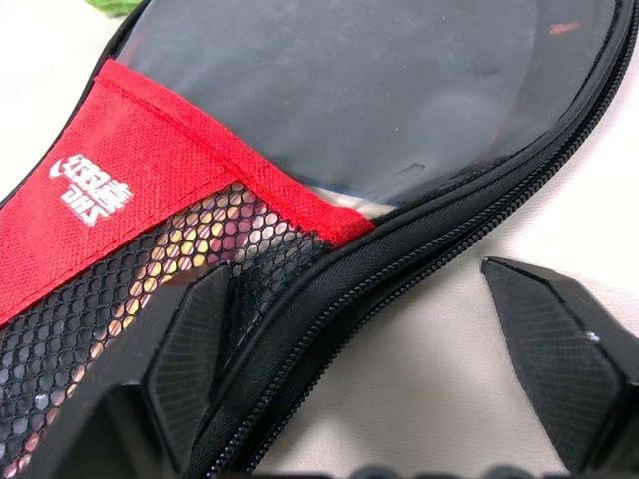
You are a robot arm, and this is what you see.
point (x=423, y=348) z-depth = 4.0 inches
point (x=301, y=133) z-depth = 4.7 inches
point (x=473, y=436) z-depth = 3.6 inches
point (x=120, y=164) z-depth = 5.1 inches
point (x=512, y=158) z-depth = 3.9 inches
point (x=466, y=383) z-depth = 3.8 inches
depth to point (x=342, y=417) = 3.9 inches
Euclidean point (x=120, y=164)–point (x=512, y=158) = 4.6 inches
